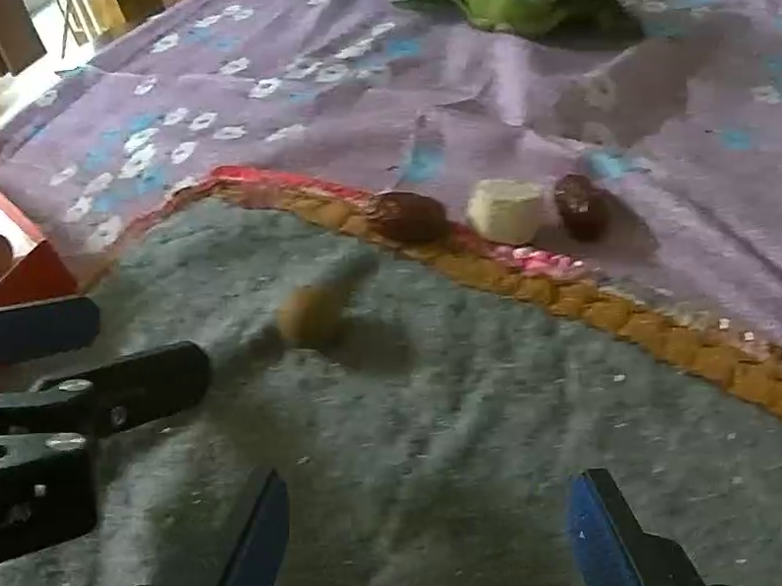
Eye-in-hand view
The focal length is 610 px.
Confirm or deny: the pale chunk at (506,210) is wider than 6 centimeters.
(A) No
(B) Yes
(A)
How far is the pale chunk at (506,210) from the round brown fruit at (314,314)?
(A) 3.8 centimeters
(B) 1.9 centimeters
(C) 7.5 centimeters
(C)
